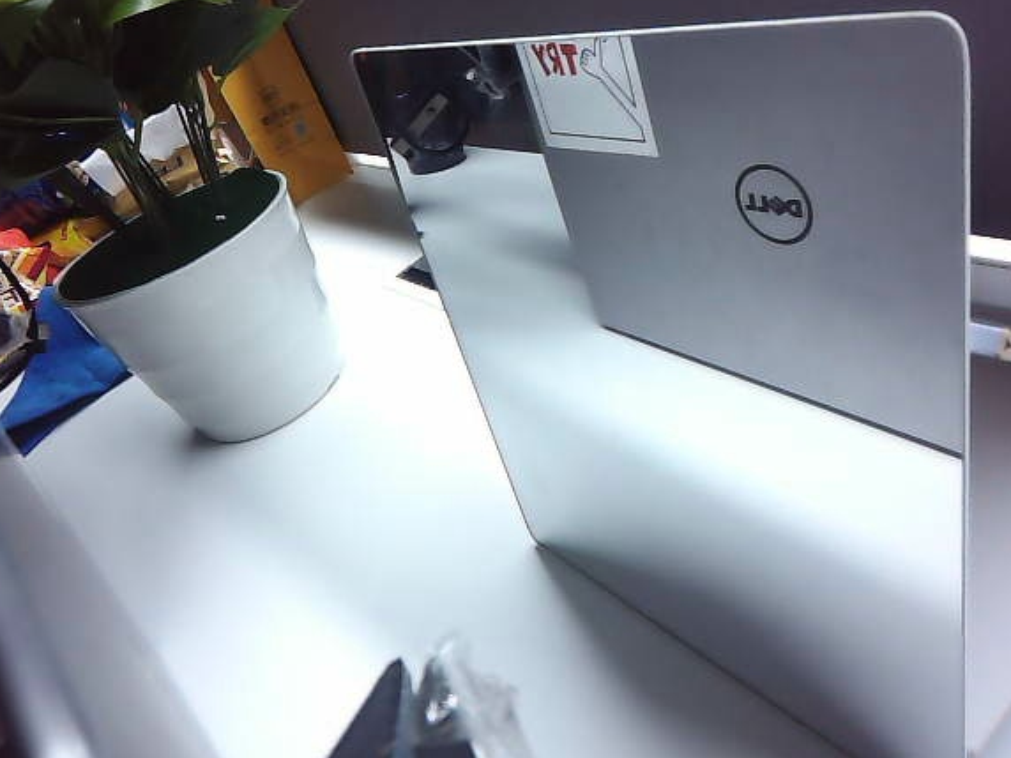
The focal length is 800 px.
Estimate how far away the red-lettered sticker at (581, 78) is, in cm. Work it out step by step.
Physical span ≈ 2.7 cm
Endpoints: (571, 37), (600, 152)
Apparent span = √((600 − 571)² + (152 − 37)²) = 119 px
Depth = focal length × physical span / apparent span = 800 × 2.7 / 119 = 18.2 cm
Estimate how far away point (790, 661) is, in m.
0.256
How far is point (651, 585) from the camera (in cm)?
30.6
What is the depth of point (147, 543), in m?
0.487
